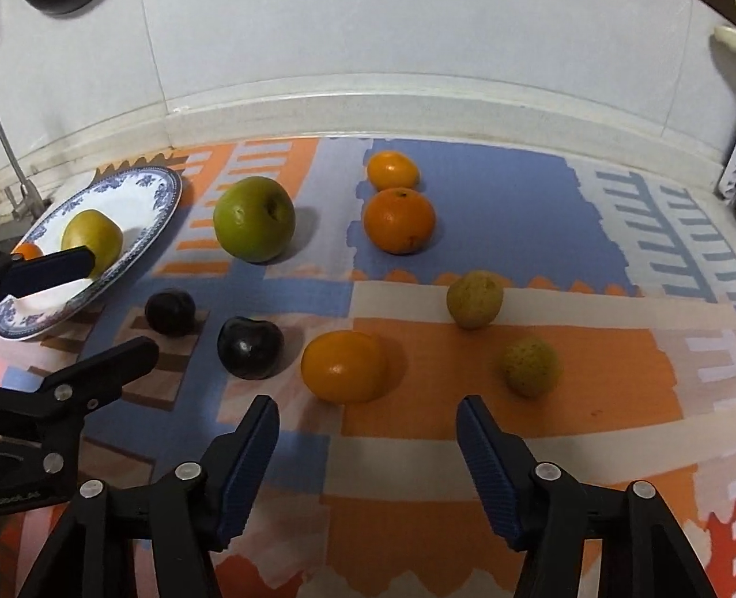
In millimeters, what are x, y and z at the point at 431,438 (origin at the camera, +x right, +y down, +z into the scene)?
(26, 56, 135)

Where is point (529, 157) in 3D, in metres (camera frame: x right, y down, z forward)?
(0.151, -0.133, 0.289)

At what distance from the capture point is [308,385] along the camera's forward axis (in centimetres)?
14.0

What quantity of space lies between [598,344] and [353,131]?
29.0 cm

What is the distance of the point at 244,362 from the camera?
142mm

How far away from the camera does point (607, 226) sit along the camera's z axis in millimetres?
227

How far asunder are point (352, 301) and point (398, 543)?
4.68 inches

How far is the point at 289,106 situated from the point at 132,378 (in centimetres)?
29.9

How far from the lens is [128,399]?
0.15 metres

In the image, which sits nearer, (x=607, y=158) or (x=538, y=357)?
(x=538, y=357)

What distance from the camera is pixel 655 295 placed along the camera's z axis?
0.18 m

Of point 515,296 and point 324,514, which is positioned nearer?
point 324,514

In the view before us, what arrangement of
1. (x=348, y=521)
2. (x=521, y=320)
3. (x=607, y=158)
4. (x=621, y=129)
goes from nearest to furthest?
(x=348, y=521)
(x=521, y=320)
(x=621, y=129)
(x=607, y=158)

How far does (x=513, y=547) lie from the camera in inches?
2.38

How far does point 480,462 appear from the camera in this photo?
0.292 ft

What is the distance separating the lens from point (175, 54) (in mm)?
272

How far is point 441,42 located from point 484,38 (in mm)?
42
